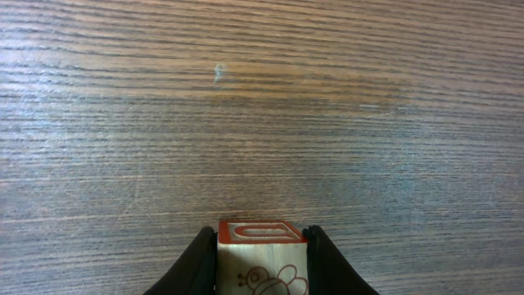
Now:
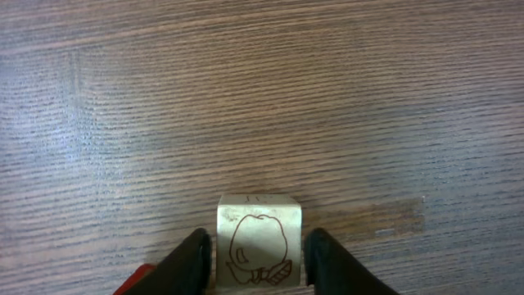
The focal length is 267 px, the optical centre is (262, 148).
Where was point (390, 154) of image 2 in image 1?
[385, 28]
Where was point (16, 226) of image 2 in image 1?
out of view
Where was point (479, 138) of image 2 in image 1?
[472, 34]
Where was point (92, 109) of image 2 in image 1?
out of view
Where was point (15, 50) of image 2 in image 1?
out of view
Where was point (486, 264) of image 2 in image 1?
[460, 161]
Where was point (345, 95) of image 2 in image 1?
out of view
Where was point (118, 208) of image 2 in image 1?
[68, 18]
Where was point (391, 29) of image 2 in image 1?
out of view
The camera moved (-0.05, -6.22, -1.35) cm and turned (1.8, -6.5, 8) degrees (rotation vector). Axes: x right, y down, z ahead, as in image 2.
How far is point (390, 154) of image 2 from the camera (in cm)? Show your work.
In image 1: (385, 28)
Lens distortion: small
With the camera's turn undone = (385, 28) rotated by (-1.8, 6.5, -8) degrees = (403, 13)
Parallax in y = 13 - 154 = -141 px
Pixels from centre = 13 - 148 = -135 px
Depth = (focal length * move down - pixels from centre * move ahead) / parallax = (267 * (-6.22) - (-135) * (-1.35)) / (-141) = (-1660.74 - 182.25) / (-141) = -1842.99 / (-141) = 13.1 cm
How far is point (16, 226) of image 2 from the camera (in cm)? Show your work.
In image 1: out of view, so can't triangulate
Estimated depth ~ 11.6 cm
